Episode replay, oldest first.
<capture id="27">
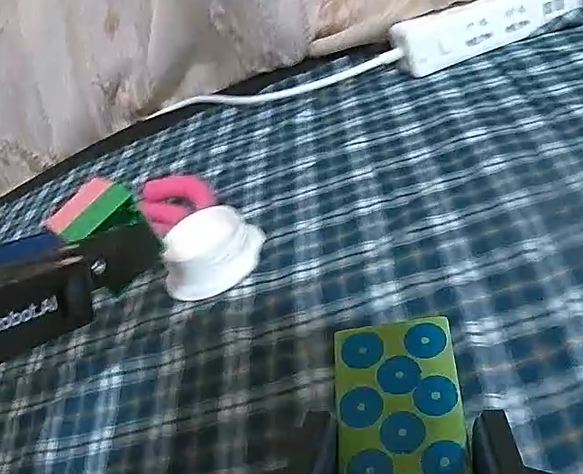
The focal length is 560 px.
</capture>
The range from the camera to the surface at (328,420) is 112 millimetres.
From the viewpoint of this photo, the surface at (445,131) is 357 millimetres away.
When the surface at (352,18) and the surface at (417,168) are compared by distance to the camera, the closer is the surface at (417,168).
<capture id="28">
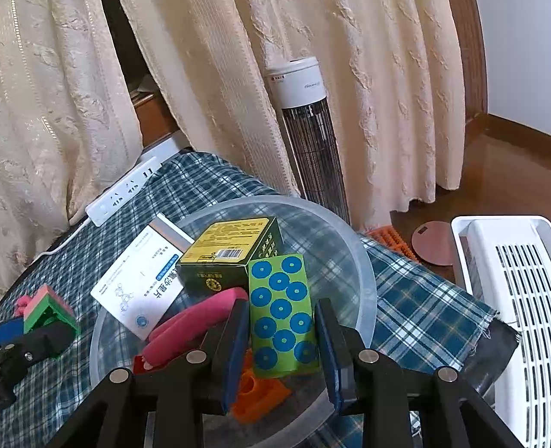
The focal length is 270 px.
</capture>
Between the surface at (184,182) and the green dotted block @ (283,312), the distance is 373 millimetres.
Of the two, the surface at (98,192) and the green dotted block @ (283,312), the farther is the surface at (98,192).
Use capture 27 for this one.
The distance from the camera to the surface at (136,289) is 347 millimetres.
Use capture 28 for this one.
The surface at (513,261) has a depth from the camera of 255 millimetres.
